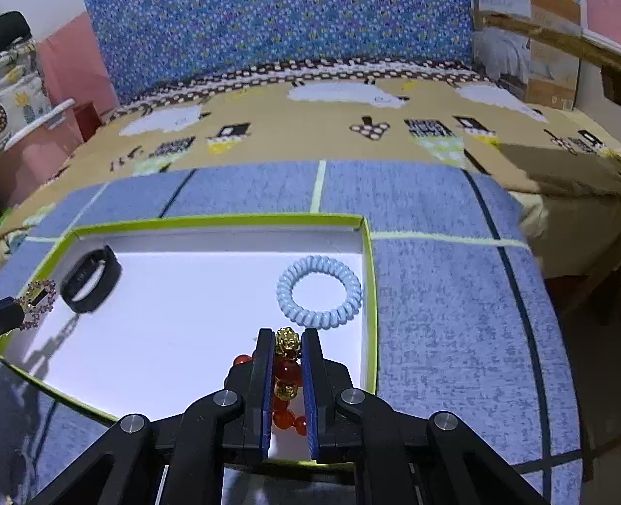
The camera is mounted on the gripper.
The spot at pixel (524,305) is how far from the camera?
168 mm
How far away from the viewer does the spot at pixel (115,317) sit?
191 mm
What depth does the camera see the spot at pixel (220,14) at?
919 mm
